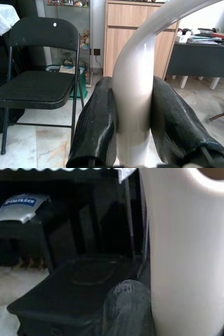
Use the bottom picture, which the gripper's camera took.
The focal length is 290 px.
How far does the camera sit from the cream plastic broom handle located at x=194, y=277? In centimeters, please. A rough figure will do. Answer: around 7 cm
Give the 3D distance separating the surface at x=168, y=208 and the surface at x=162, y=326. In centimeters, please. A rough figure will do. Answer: around 3 cm
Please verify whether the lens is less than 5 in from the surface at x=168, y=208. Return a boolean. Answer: true
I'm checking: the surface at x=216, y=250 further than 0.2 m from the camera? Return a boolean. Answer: false
